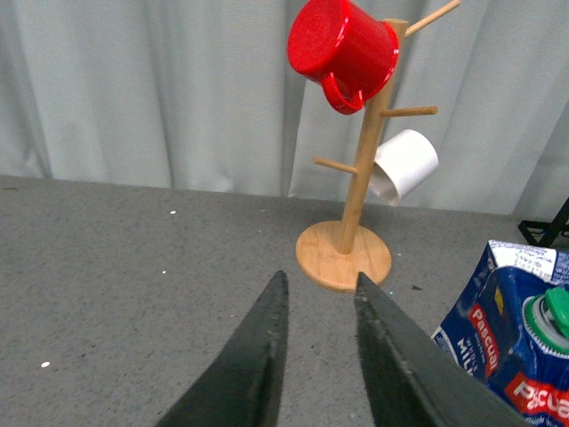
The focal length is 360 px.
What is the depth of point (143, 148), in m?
0.561
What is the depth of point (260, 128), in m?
0.533
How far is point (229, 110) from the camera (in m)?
0.521
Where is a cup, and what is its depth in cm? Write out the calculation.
Pixel: (342, 49)
Edge pixels: (311, 79), (371, 17)
Size in the image = √((371 - 311)² + (79 - 17)²) = 86 px
Physical size ≈ 6.8 cm
Depth = focal length · physical size / size in the image = 360 · 6.8 / 86 = 28.5 cm
